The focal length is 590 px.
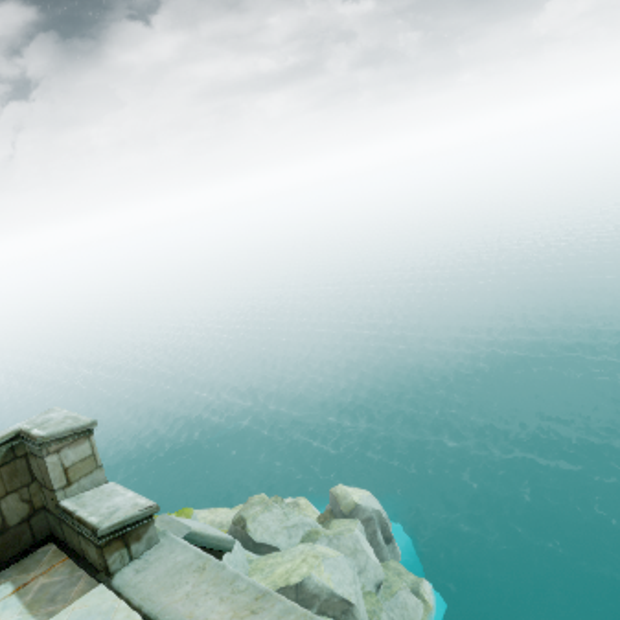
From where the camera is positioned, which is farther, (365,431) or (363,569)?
(365,431)

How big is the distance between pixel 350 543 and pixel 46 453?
27.7 m

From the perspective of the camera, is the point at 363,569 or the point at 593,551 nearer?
the point at 363,569

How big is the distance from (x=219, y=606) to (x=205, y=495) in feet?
212

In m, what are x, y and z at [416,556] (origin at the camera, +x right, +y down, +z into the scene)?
(7.01, 16.18, 41.75)

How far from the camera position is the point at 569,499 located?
48286mm

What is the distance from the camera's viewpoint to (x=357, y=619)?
2722 centimetres

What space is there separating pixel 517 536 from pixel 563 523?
140 inches

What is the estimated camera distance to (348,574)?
1113 inches

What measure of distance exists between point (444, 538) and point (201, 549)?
4429 cm

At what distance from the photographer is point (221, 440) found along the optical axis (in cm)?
7338

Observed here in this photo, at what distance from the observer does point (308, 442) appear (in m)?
73.6

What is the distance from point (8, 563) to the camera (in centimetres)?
690

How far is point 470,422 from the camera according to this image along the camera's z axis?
71562 millimetres

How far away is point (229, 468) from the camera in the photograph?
230 ft

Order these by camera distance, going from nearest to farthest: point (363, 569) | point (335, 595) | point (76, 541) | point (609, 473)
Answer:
point (76, 541) → point (335, 595) → point (363, 569) → point (609, 473)

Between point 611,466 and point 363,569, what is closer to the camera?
point 363,569

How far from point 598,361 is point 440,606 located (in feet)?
182

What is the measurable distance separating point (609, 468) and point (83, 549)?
51038 mm

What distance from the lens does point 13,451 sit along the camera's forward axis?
22.8ft

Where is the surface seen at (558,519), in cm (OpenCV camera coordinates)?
(1861, 1549, 4718)

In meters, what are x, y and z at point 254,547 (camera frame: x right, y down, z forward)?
(-2.81, 11.49, 30.46)

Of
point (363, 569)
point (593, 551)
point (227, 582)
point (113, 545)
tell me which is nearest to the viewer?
point (227, 582)
